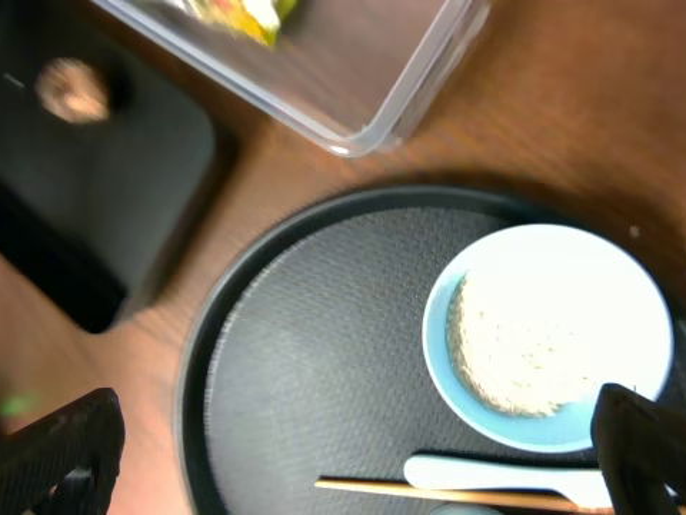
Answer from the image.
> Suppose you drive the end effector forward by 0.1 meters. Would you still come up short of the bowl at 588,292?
Yep
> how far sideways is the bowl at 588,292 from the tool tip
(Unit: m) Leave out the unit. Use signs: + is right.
0.129
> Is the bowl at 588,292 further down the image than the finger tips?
Nope
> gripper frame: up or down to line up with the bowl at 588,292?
down
